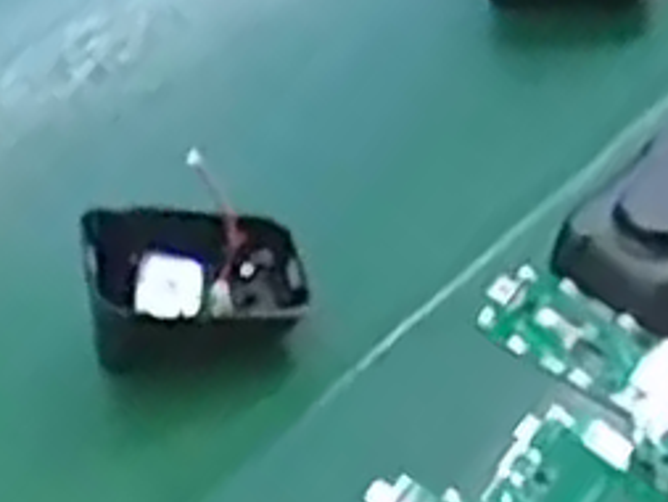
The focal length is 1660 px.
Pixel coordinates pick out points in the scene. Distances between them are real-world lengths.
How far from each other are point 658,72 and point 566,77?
0.114 ft

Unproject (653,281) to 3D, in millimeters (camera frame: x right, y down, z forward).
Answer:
(98, 9, 514)

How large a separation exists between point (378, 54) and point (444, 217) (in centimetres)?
6.9

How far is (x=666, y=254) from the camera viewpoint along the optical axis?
509 millimetres

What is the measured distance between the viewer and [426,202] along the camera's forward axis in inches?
25.76

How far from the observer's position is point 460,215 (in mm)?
653

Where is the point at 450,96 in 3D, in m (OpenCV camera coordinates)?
(0.045, -0.060, 0.650)

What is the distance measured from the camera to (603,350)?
515mm

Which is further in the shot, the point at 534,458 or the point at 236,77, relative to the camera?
the point at 236,77

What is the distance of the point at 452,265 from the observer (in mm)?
656

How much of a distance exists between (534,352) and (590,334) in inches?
0.76

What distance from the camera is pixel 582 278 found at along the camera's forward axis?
0.532 m

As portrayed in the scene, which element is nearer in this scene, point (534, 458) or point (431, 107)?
point (534, 458)

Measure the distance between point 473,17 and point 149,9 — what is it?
0.415ft

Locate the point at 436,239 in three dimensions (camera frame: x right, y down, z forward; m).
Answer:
(0.040, -0.005, 0.655)

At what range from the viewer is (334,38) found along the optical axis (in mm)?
647

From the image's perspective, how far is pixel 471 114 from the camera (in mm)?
650

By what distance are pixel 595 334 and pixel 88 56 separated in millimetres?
225

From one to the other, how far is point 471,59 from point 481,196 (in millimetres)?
54

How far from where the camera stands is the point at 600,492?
1.548 feet
